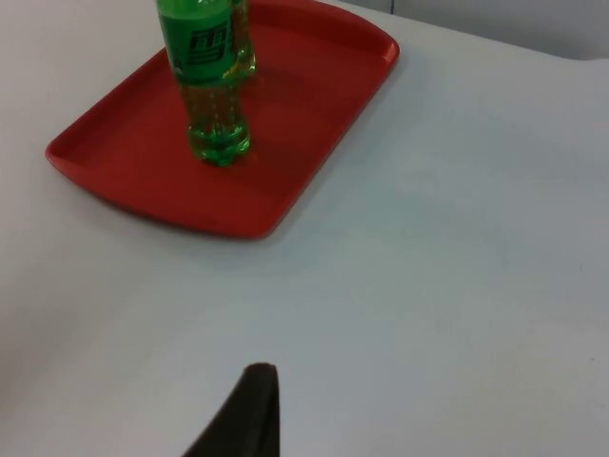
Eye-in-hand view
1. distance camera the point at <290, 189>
Depth: 54.9 centimetres.
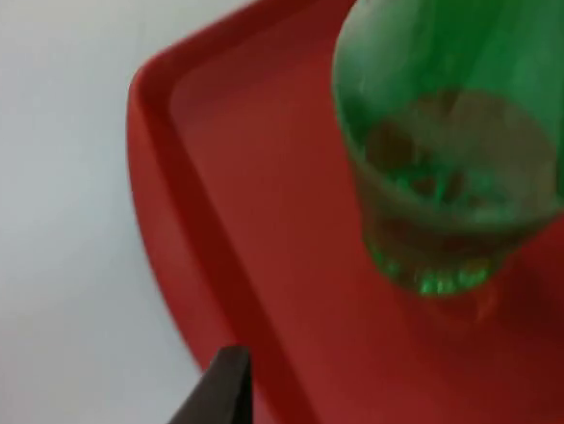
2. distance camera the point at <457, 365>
Depth: 25.7 centimetres.
